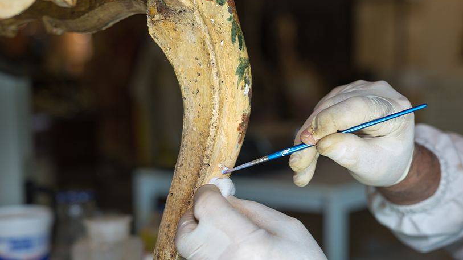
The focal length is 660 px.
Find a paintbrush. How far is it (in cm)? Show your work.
Location: (306, 146)
Edges: (220, 172), (425, 105)
Span in the image = √((425 − 220)² + (172 − 105)²) = 216 px
True span ≈ 16.9 cm
Distance from the camera = focal length × true span / span in the image = 660 × 16.9 / 216 = 51.6 cm
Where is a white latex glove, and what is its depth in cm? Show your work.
Location: (363, 145)
Edges: (290, 156), (413, 124)
Span in the image = √((413 − 290)² + (156 − 124)²) = 127 px
True span ≈ 10.6 cm
Distance from the camera = focal length × true span / span in the image = 660 × 10.6 / 127 = 55.1 cm
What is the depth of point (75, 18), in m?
0.559
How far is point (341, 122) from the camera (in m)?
0.514
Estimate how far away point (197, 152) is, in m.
0.506
